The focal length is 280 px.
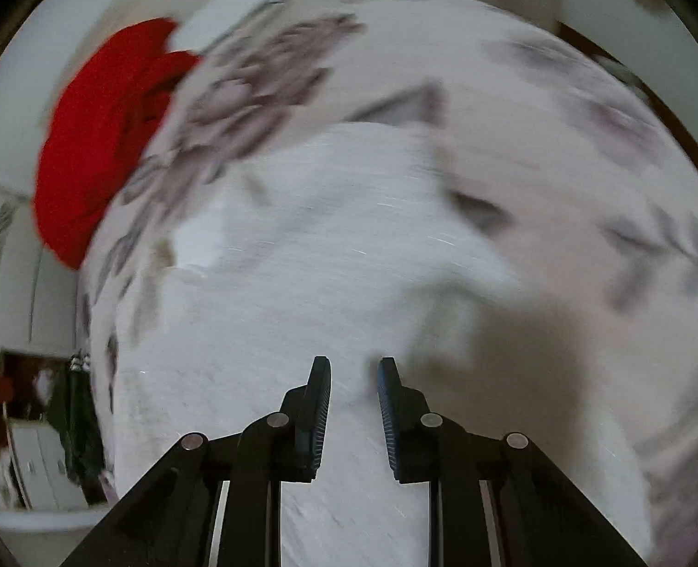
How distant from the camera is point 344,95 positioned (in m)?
0.269

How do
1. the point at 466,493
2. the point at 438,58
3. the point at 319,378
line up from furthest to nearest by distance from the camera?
the point at 438,58 → the point at 319,378 → the point at 466,493

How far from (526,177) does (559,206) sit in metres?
0.034

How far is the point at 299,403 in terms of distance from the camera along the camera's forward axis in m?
0.090

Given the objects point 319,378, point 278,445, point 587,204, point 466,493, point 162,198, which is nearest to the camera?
point 466,493

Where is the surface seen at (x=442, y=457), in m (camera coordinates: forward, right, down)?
(0.061, 0.024, 0.045)

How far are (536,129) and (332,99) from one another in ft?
0.711

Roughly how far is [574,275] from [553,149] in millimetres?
107

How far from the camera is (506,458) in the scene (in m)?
0.059

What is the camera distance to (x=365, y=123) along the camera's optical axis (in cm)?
24.7

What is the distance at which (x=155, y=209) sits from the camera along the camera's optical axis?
42.2cm

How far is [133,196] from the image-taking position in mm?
517

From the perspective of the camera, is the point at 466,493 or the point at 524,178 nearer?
the point at 466,493

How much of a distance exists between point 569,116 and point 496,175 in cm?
11.0

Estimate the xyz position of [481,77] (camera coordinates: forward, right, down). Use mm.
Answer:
(206, 131, -209)

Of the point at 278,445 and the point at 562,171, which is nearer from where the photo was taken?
the point at 278,445

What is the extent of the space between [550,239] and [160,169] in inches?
25.76

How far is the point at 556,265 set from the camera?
0.156 meters

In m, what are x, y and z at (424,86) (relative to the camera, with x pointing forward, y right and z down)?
(0.230, 0.074, -0.200)

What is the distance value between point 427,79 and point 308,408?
30.5 centimetres

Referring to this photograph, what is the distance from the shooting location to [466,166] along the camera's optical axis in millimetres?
198

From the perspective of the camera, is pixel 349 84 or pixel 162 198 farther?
pixel 162 198

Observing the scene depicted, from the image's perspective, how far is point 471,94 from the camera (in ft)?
0.681
